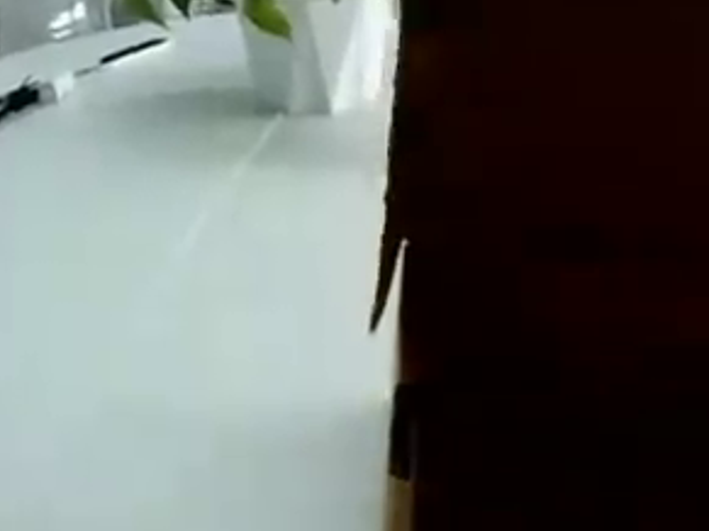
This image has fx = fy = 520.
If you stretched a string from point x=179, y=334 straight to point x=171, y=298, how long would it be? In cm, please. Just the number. 3.2
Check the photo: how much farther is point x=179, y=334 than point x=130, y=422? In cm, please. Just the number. 4.5
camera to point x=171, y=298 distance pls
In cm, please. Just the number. 29.6
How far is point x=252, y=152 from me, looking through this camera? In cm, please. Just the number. 43.9
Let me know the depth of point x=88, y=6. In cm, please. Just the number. 176.9
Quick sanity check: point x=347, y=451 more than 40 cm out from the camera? no
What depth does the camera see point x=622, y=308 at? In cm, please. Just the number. 18.0
